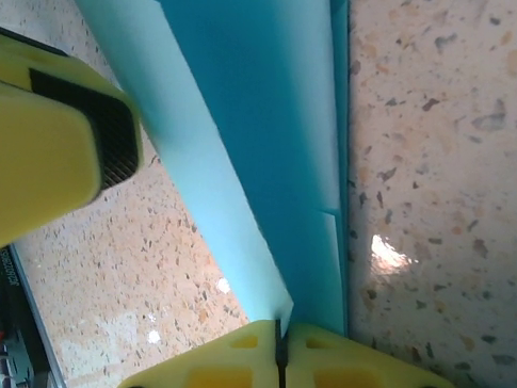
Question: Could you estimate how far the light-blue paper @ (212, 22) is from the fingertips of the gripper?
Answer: 0.073 m.

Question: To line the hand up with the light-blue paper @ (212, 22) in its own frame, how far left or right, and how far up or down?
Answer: 0.016 m left, 0.064 m up.

